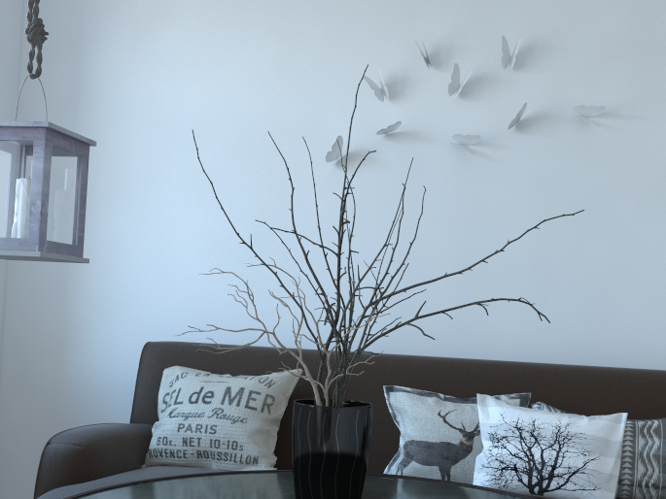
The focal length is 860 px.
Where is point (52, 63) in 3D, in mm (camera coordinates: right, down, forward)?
(-1157, -767, 3704)

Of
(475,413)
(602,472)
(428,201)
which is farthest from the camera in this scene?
(428,201)

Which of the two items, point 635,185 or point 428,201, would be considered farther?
point 428,201

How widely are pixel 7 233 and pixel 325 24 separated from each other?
1.70 metres

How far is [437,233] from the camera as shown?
10.5 feet

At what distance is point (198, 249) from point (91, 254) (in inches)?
18.3

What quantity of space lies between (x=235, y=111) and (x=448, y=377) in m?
1.37

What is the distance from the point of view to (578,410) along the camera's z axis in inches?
108

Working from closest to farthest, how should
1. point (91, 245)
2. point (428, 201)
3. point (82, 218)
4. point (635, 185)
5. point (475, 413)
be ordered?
point (82, 218)
point (475, 413)
point (635, 185)
point (428, 201)
point (91, 245)

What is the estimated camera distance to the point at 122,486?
223cm

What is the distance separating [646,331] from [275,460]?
53.4 inches

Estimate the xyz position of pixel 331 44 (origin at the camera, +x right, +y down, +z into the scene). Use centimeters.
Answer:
(0, -79, 337)

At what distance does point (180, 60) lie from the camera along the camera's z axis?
3.54m

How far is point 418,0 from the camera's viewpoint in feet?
10.8

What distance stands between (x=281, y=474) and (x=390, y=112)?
147 centimetres

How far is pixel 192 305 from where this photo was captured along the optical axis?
3439mm

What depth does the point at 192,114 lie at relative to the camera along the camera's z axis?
11.5 feet

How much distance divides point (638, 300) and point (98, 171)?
2178 millimetres

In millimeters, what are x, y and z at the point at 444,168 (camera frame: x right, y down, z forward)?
(417, -302, 3205)

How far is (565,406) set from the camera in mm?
2755

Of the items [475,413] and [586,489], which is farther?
[475,413]

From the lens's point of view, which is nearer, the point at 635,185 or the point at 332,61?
the point at 635,185

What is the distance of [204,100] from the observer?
138 inches
